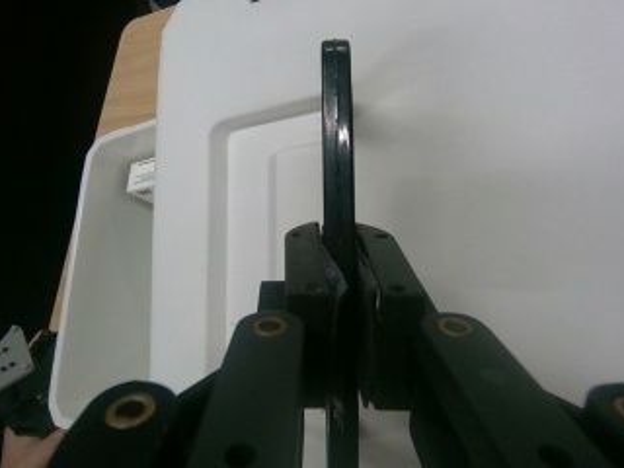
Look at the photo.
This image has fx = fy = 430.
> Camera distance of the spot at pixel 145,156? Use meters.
The spot at pixel 145,156 sits about 0.386 m away.
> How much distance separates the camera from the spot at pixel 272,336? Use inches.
I'd say 2.7 in.
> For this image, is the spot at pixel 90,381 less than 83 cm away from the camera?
yes
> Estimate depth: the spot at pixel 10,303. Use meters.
Somewhere near 0.899 m.
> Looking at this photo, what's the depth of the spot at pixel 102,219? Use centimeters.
Its depth is about 37.3 cm.
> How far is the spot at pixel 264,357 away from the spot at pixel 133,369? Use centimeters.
I'd say 37.3 cm.
